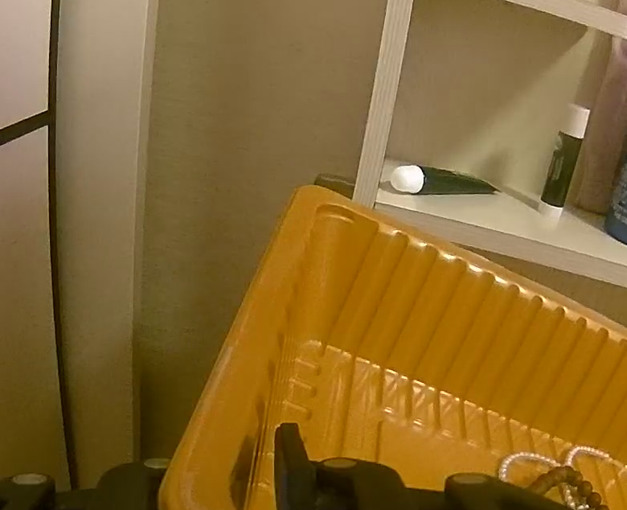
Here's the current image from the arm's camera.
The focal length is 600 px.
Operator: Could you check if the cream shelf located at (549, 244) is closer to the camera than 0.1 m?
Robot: no
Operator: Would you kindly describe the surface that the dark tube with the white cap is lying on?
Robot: It is lying on a pale, light-coloured shelf.
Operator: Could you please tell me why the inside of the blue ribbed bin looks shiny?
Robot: The ribbed bin is actually orange-yellow rather than blue, and its glossy surface is reflecting light.
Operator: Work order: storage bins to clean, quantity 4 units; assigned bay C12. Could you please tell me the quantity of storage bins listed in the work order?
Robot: 4 units
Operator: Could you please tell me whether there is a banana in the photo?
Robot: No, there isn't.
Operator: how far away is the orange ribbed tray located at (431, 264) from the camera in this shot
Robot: 0.274 m
